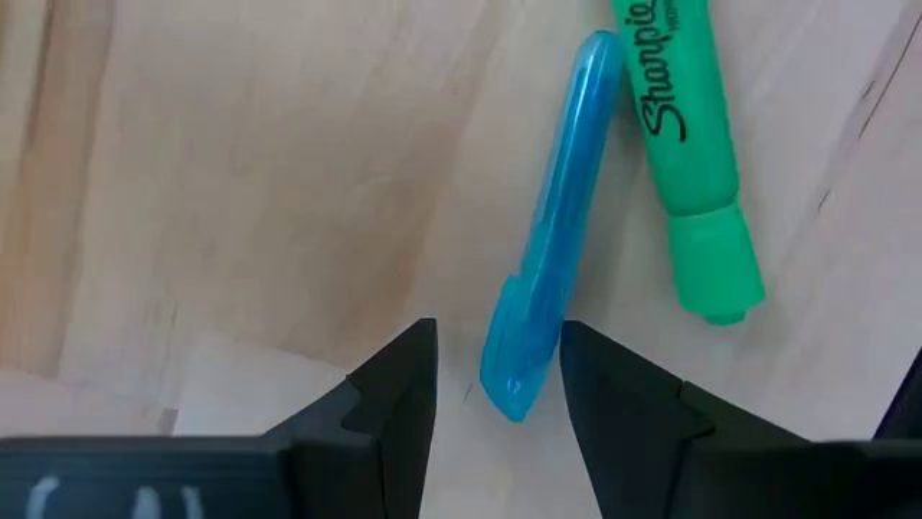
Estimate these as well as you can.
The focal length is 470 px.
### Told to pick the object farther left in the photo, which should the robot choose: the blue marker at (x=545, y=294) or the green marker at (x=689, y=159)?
the blue marker

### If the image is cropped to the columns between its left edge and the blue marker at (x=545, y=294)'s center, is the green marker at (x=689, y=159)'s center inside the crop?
no

